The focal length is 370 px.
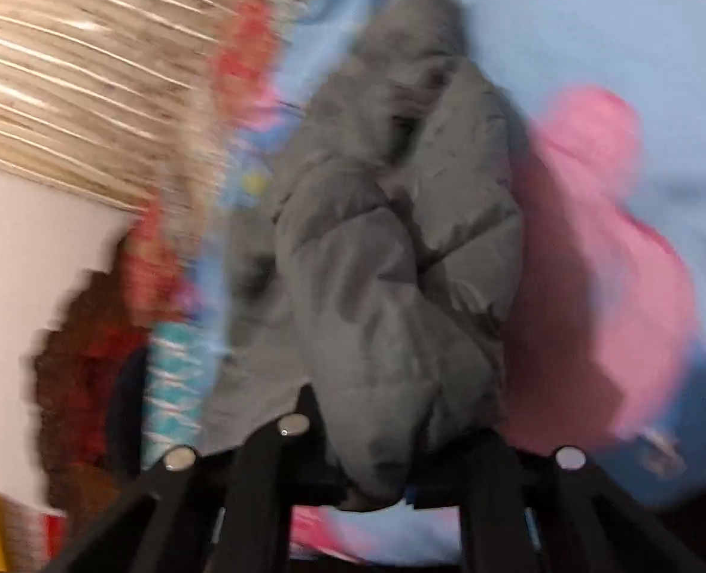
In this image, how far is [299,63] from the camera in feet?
1.843

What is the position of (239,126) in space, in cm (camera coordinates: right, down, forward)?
(-24.0, -33.0, 69.1)

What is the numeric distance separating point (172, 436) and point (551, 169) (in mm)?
965

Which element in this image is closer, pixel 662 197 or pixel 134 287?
pixel 662 197

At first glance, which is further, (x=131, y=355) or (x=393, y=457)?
(x=131, y=355)

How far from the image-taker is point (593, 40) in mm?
141

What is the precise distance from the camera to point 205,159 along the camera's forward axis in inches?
32.81

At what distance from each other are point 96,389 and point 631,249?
1240 mm

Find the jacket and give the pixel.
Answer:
[396, 248]

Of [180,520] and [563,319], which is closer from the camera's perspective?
[180,520]

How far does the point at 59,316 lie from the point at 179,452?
1528mm

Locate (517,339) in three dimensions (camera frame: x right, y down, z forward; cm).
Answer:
(8.2, 2.7, 17.0)

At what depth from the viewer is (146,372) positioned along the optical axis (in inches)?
36.23

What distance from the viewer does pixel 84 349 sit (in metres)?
0.982

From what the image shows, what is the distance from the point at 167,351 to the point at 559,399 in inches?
41.43

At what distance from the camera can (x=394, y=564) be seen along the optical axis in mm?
222

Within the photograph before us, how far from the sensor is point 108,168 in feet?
4.568

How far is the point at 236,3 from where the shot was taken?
3.261 feet
